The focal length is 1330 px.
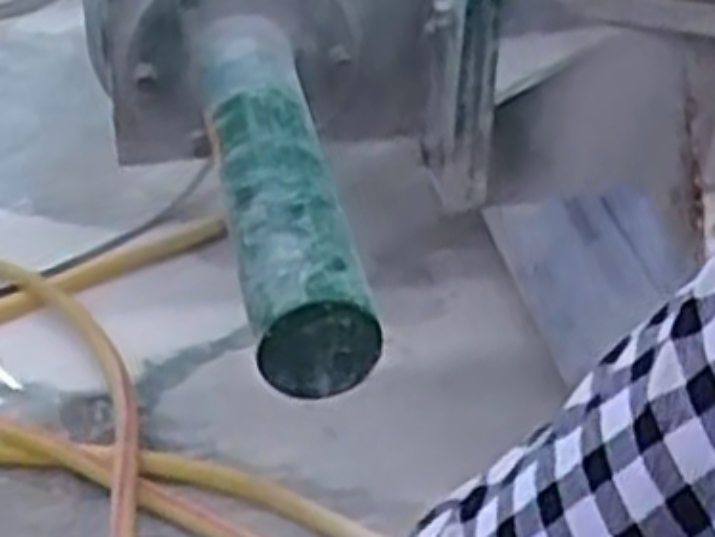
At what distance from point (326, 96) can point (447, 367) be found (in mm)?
666

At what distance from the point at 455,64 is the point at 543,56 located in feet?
0.345

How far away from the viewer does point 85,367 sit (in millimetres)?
1804

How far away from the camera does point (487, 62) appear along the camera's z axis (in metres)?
1.185

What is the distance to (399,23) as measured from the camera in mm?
1249

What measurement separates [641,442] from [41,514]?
1.424 metres

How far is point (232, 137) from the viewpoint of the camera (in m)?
1.073

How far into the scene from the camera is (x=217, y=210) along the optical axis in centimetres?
208.8

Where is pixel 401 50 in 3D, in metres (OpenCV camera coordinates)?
(0.042, -0.208, 1.267)

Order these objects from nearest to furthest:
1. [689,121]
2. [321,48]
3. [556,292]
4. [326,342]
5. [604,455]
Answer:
[604,455] < [326,342] < [321,48] < [689,121] < [556,292]

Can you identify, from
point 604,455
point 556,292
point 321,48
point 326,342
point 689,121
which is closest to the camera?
point 604,455

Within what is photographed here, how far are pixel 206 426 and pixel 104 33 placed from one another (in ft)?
2.231

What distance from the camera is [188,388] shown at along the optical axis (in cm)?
178.6

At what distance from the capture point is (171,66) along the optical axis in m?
1.215

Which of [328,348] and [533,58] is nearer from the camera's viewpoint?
[328,348]

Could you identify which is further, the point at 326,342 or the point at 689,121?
the point at 689,121

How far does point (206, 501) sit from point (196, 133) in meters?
0.544

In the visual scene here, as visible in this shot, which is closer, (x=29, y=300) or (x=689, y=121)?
(x=689, y=121)

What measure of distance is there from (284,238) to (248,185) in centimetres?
7.8

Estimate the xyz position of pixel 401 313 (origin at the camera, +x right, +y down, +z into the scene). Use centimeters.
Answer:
(6.3, 6.4, 192.4)

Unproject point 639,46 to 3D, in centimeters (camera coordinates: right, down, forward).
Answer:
(27.5, -21.7, 130.9)

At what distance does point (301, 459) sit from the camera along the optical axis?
170.2cm

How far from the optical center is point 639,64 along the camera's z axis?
132.7 cm
